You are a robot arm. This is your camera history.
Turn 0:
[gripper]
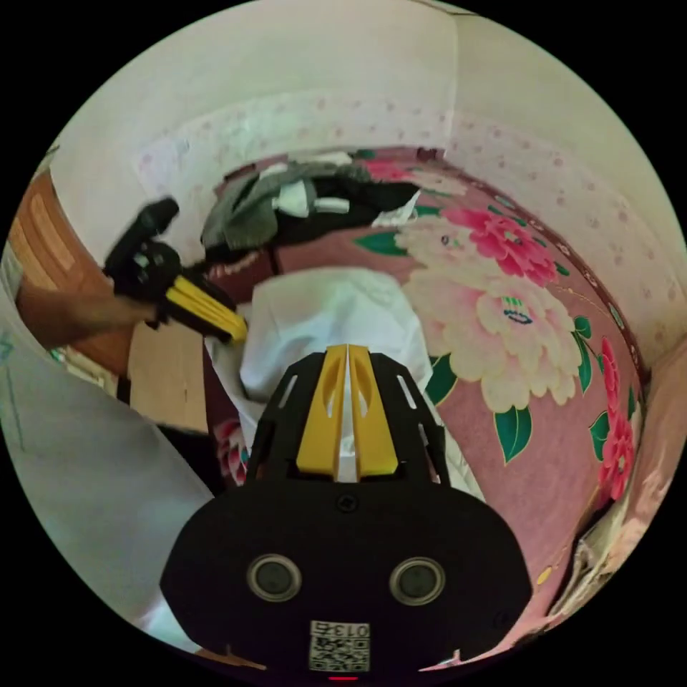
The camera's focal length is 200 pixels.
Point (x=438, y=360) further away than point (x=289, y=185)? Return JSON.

{"estimate": false}

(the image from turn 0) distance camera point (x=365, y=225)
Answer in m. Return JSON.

{"estimate_m": 0.675}

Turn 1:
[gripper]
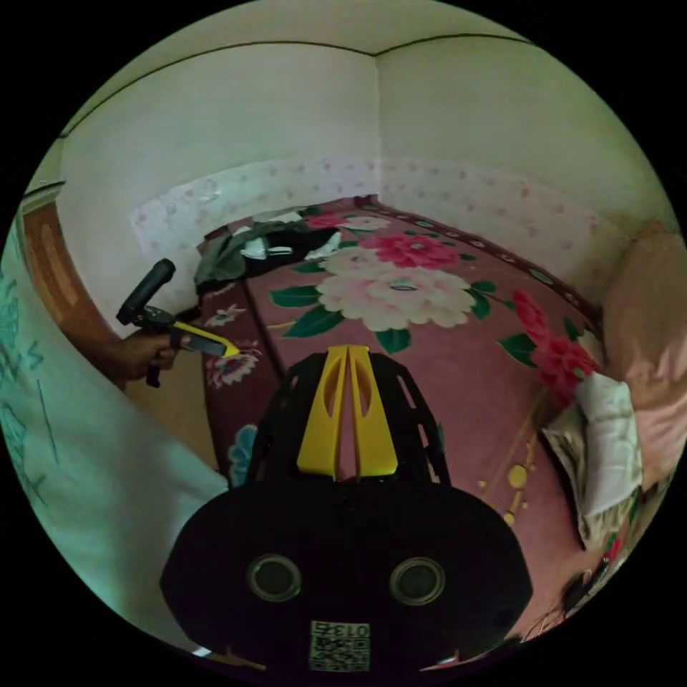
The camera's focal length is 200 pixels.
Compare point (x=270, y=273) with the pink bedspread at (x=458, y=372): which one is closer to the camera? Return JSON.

{"estimate": "pink bedspread at (x=458, y=372)"}

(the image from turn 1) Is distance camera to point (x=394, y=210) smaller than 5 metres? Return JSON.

{"estimate": true}

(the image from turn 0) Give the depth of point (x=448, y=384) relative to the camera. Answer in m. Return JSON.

{"estimate_m": 0.385}

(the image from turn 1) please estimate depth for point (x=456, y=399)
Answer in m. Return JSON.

{"estimate_m": 0.492}

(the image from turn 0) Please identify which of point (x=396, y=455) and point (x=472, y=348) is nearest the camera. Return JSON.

{"estimate": "point (x=396, y=455)"}

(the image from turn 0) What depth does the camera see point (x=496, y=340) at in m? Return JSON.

{"estimate_m": 0.440}

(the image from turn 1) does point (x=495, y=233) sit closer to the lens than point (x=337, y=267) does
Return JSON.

{"estimate": false}

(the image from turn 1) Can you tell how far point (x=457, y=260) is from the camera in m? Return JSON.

{"estimate_m": 1.142}

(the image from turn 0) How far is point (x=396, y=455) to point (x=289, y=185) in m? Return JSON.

{"estimate_m": 0.902}

